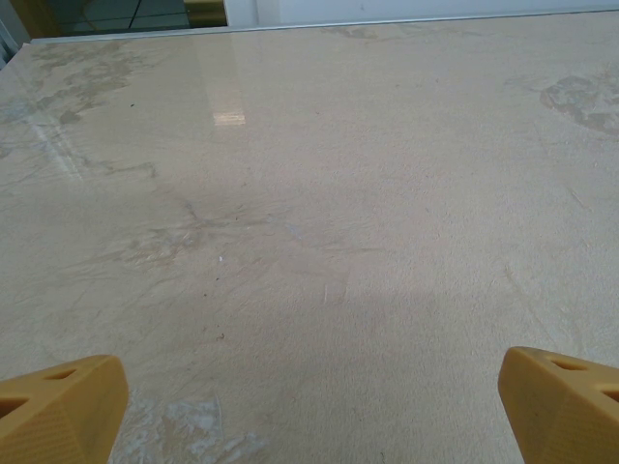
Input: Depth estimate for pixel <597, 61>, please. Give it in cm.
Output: 31.1 cm
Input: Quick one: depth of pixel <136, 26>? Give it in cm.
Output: 201.4 cm
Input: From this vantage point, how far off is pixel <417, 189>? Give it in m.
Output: 0.225 m
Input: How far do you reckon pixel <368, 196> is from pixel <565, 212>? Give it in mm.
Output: 110 mm
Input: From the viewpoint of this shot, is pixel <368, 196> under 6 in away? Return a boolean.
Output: false
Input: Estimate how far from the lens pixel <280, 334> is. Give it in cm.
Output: 17.1 cm
